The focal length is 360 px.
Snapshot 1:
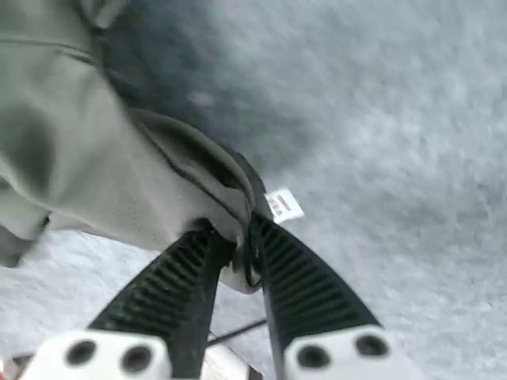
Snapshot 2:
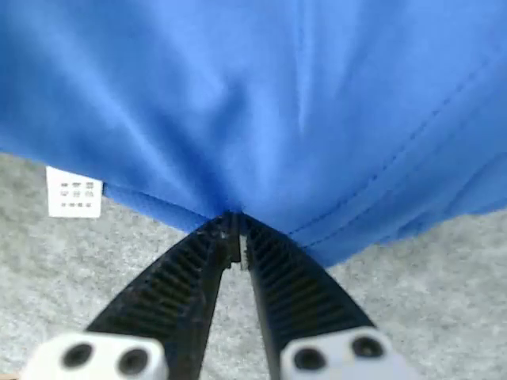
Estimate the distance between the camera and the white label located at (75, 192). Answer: 0.13 m
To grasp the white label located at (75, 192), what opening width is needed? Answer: 0.02 m
